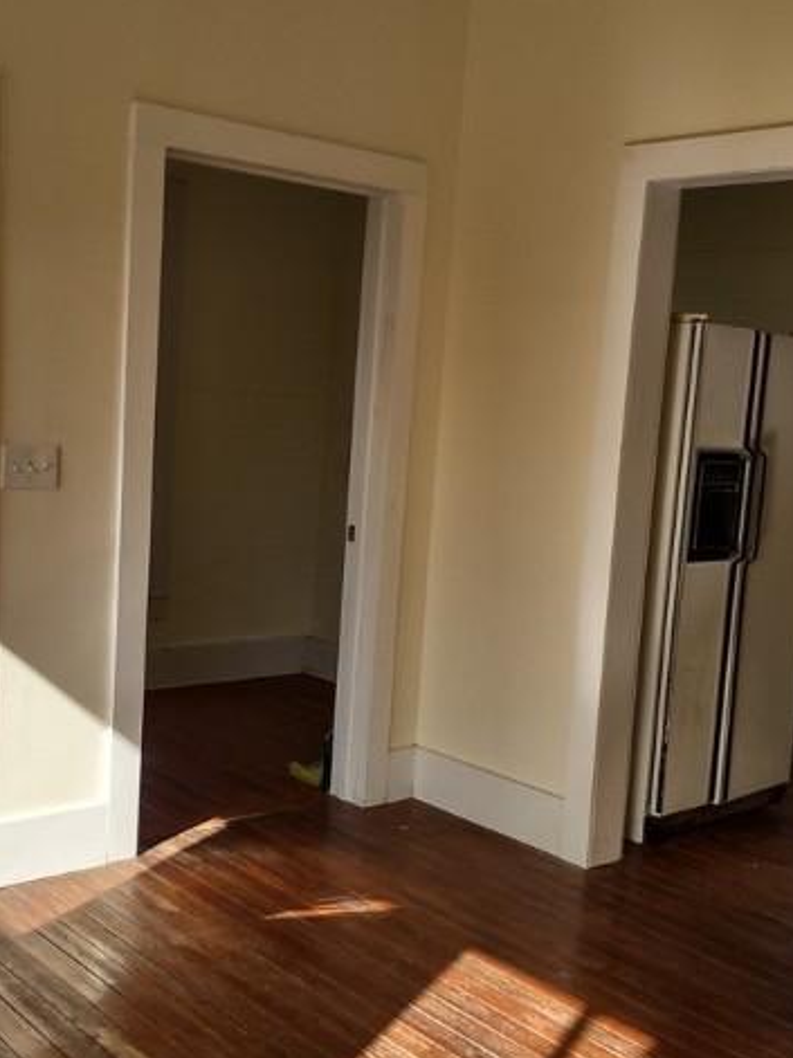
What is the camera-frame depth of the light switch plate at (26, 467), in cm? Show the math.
Edges: (0, 467), (61, 467)
Actual size across the line of sight ≈ 17.0 cm
Apparent size = 61 − 0 = 61 px
Focal length ≈ 1230 px
Depth = focal length × actual size ÷ apparent size = 1230 × 17.0 ÷ 61 = 342.8 cm
